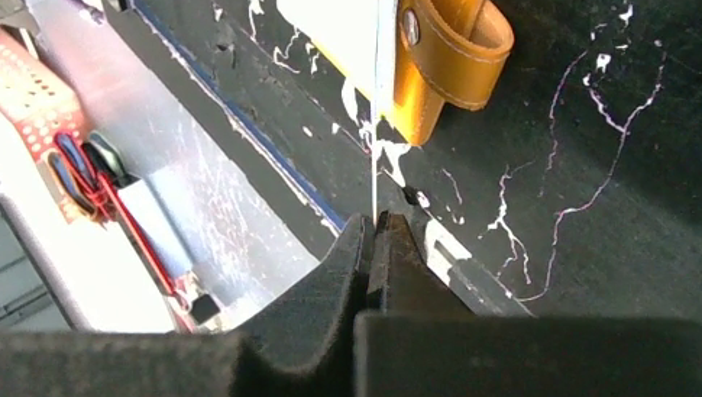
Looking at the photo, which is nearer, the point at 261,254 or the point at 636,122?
the point at 636,122

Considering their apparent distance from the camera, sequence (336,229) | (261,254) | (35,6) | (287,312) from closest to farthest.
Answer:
(287,312) → (336,229) → (261,254) → (35,6)

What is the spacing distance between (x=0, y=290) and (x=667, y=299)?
8.536ft

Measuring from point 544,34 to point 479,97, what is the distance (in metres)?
0.023

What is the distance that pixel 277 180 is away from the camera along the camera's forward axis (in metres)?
0.347

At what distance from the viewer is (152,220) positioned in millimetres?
710

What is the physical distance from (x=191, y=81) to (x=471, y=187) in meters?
0.234

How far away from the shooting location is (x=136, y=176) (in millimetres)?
726

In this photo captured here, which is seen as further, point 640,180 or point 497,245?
point 497,245

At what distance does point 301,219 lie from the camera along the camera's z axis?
1.132 ft

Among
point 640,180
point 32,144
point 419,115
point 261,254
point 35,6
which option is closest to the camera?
point 640,180

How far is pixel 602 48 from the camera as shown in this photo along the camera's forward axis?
0.436 feet

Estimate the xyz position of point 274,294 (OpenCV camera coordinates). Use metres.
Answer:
(-0.057, 0.073, 0.493)

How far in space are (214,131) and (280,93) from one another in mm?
110

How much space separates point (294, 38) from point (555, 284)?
0.448 feet

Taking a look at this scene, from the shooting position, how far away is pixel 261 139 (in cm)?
34.0

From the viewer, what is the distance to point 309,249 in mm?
362

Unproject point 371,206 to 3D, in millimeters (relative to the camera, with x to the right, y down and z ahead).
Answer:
(9, 3, 276)

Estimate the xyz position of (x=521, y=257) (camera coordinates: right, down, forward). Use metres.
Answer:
(0.055, 0.019, 0.200)

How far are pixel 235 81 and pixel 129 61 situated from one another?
0.632 ft

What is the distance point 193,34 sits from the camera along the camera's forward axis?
1.139ft

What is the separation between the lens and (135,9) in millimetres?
403
